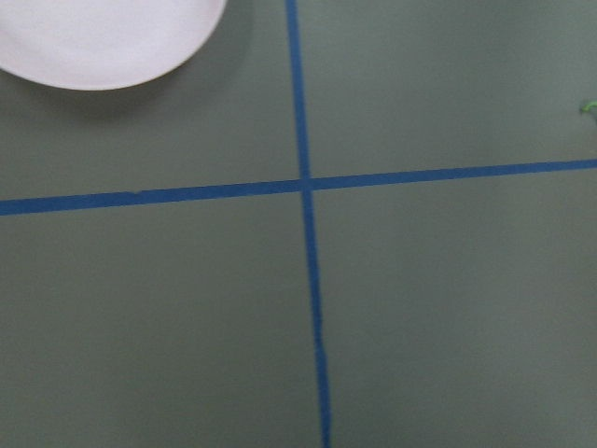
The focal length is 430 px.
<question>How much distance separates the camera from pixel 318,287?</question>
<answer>Around 14.4 inches.</answer>
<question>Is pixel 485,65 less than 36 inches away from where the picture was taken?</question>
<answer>yes</answer>
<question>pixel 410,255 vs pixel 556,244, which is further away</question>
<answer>The more distant is pixel 556,244.</answer>
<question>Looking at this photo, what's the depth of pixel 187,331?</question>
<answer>Somewhere near 12.9 inches.</answer>
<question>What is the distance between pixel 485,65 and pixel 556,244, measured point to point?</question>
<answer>Estimated: 8.1 inches.</answer>
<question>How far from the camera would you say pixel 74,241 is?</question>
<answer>It's roughly 11.9 inches from the lens.</answer>
